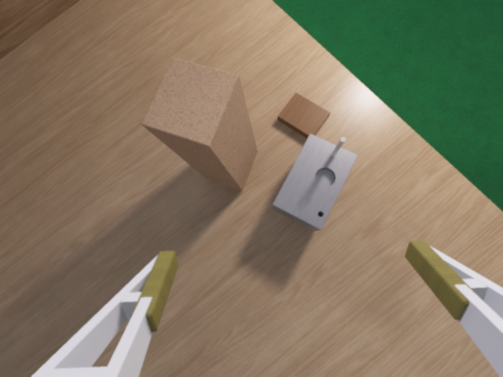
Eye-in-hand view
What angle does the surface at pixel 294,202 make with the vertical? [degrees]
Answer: Around 90 deg
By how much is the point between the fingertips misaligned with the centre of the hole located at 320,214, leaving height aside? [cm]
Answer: Around 6.1 cm
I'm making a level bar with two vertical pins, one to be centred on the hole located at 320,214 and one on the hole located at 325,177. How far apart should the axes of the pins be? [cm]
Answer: Around 4.9 cm
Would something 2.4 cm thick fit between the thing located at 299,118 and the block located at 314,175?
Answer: No
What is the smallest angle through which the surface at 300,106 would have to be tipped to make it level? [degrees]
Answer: Around 0 deg
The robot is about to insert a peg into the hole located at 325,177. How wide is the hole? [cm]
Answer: Around 2.6 cm
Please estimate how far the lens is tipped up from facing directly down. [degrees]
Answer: Around 13 deg
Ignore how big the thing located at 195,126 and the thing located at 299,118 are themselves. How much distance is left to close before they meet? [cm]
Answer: Around 6.3 cm
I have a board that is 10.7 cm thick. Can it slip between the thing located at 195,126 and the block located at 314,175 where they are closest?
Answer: No
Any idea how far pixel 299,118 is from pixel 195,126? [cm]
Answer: Around 23.0 cm
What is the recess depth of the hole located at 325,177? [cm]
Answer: Around 0.7 cm
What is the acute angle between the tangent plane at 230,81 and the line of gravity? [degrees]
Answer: Around 89 deg
